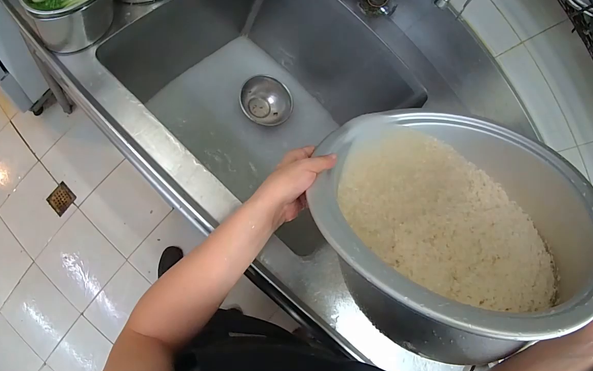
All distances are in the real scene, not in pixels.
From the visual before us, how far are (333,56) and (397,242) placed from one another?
57.1 centimetres

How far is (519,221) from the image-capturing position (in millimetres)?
426

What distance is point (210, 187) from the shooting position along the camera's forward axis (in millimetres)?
441

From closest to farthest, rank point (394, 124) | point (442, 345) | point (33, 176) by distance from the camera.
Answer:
point (442, 345) → point (394, 124) → point (33, 176)

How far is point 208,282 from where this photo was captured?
293 millimetres

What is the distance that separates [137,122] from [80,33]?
202 mm

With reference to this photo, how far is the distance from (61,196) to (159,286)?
106.9cm

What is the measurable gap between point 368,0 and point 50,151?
1251 mm

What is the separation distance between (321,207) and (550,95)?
0.67 meters

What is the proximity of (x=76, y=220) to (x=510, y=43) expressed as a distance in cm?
149.6

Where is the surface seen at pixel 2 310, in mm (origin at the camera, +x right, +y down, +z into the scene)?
(-1188, 447, 775)

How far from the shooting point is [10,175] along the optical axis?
902mm

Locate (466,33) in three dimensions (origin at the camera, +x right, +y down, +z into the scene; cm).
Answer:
(40.0, -37.4, 60.6)

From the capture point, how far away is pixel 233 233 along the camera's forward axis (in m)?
0.31

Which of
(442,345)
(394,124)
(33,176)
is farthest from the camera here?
(33,176)

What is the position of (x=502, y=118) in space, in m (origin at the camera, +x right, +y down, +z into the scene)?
(0.517, -0.186, 0.662)

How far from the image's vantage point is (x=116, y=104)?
0.41 meters

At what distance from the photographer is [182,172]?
16.86 inches

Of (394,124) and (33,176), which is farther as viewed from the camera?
(33,176)

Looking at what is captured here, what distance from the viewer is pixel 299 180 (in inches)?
13.11

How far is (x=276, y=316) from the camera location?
1.23m
